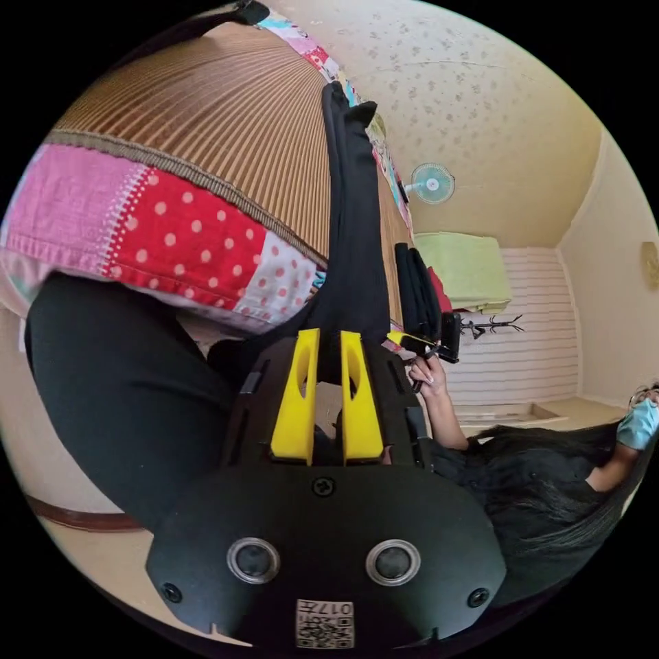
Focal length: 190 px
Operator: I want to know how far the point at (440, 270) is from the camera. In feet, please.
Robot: 6.9ft.
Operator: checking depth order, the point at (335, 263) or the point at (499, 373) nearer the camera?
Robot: The point at (335, 263).
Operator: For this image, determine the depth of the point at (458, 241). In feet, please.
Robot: 6.5ft.
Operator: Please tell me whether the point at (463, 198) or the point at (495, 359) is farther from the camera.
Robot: The point at (495, 359).
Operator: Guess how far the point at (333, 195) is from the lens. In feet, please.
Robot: 0.9ft.
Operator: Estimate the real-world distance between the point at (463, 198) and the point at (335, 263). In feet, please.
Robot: 7.5ft.
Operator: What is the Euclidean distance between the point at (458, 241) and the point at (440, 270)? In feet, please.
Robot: 1.6ft.
